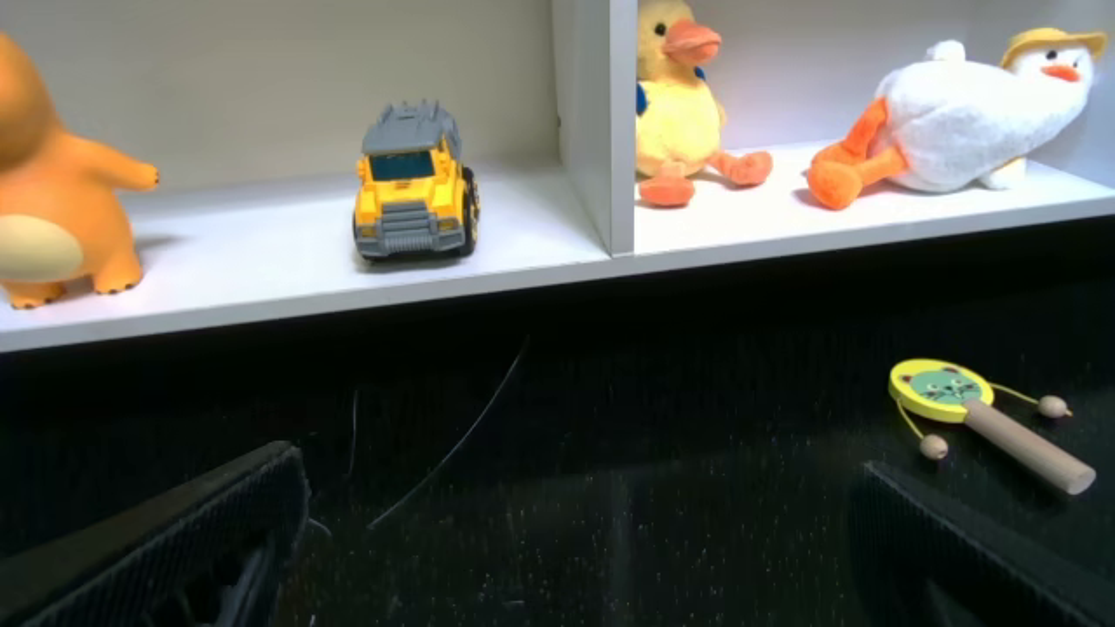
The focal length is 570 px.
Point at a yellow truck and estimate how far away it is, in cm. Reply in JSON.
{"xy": [415, 215], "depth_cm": 29.1}
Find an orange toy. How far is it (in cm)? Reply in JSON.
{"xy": [67, 242], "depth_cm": 27.5}
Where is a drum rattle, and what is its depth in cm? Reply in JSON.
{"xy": [938, 389], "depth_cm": 30.7}
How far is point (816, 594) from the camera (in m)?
0.233
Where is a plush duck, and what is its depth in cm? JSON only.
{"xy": [962, 114], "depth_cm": 31.0}
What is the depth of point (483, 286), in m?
0.305
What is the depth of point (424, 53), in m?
0.411
